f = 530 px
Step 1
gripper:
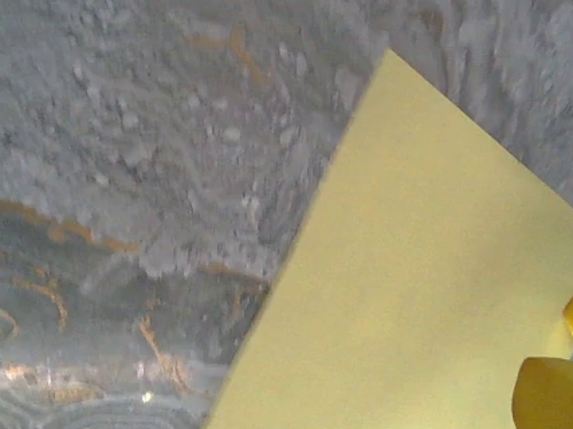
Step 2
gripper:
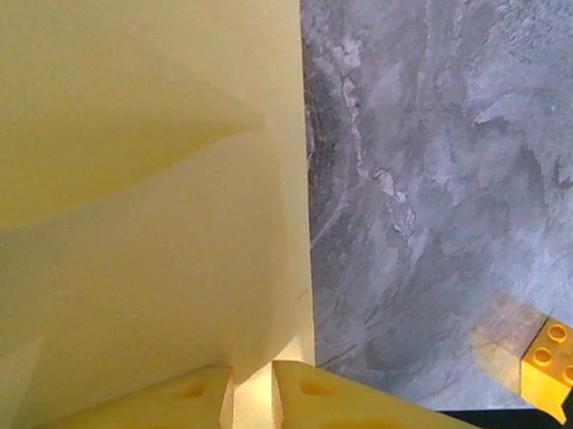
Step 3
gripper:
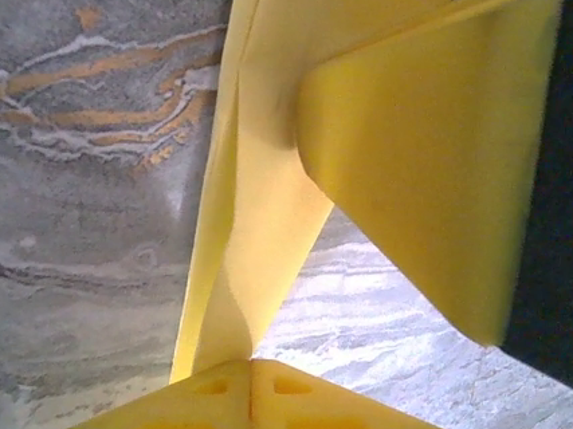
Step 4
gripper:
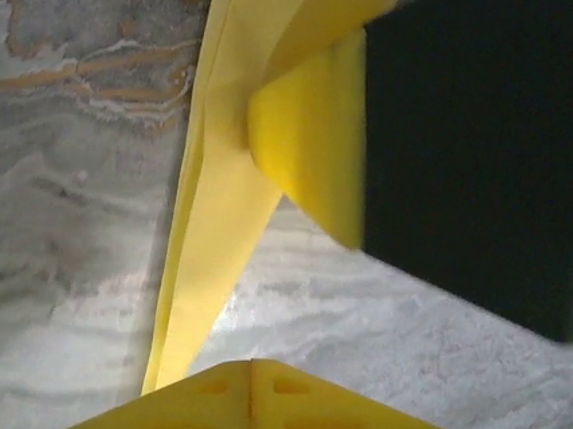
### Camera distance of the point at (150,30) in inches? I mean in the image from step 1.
4.0

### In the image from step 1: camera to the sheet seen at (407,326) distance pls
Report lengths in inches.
7.2

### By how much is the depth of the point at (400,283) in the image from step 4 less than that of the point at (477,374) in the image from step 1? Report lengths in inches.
2.0

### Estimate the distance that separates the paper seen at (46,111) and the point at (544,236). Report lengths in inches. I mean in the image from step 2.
8.5

